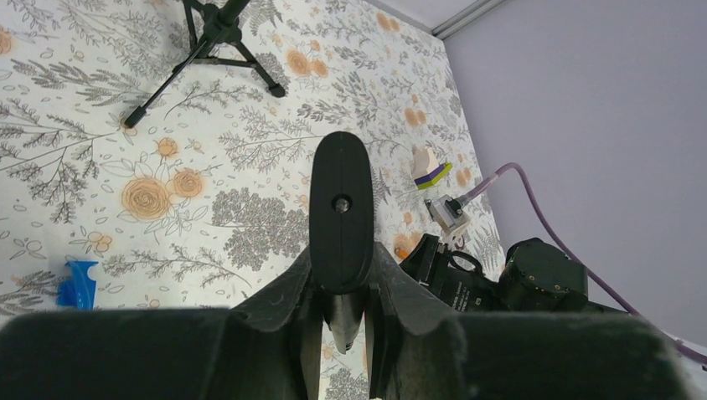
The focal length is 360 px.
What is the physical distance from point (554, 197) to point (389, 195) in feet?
1.407

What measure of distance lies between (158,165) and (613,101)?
2.607 ft

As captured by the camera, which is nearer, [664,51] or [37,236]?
[37,236]

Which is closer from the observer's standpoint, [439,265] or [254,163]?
[439,265]

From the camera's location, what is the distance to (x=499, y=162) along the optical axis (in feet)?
2.788

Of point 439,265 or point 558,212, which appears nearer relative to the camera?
point 439,265

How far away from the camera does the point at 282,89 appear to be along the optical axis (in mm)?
453

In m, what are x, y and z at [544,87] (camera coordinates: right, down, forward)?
(0.415, -0.244, 0.775)

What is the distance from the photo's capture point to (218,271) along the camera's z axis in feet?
1.145

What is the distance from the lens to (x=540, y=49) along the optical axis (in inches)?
30.55

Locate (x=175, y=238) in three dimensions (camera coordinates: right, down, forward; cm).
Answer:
(-16.3, 3.6, 32.9)

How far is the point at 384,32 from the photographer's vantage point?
0.704m

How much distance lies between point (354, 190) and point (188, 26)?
37.8 centimetres

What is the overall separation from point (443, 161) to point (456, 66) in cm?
32.0

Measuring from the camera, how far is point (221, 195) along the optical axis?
373 mm

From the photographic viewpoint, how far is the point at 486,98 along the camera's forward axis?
2.835ft

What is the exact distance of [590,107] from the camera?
2.367 feet
